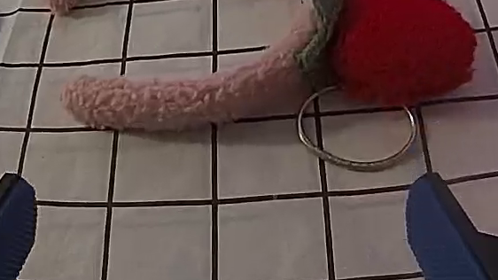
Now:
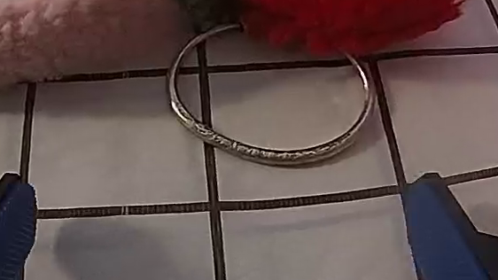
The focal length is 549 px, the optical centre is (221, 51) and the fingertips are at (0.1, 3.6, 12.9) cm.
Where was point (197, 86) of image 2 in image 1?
[314, 124]
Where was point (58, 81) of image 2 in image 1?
[231, 123]
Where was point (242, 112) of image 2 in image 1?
[340, 139]
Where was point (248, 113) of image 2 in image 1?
[344, 140]
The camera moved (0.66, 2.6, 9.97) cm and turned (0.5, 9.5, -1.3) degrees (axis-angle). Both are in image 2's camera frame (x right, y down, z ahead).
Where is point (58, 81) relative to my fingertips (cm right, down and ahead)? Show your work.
Match in image 1: (231, 123)
Lens distortion: small
Without the rotation = (231, 123) rotated by (-0.5, -9.5, 1.3) degrees = (138, 128)
Disparity in x = 138 - 58 = 80 px
Pixels from centre = 138 - 221 = -83 px
Depth = (focal length * move right - pixels from centre * move ahead) / disparity = (549 * 0.66 - (-83) * 9.97) / 80 = (362.34 - (-827.51)) / 80 = 1189.85 / 80 = 14.9 cm
Right of the camera ~ -4.6 cm
Down from the camera ~ 0.9 cm
Offset = (right, down, depth) - fingertips = (-4.6, 0.9, 14.9) - (0.1, 3.6, 12.9) = (-4.7, -2.7, 2.0) cm
Between the fingers? no
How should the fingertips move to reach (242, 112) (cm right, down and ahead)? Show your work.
Match in image 1: (340, 139)
Lens distortion: too large to triangulate
Depth by eye ~ 13.8 cm
Right of the camera = (x - centre x) * depth / focal length = (242 - 221) * 13.8 / 549 = 0.5 cm
Down from the camera = (y - centre y) * depth / focal length = (112 - 51) * 13.8 / 549 = 1.5 cm
Offset = (right, down, depth) - fingertips = (0.5, 1.5, 13.8) - (0.1, 3.6, 12.9) = (0.4, -2.1, 0.9) cm
Between the fingers? maybe
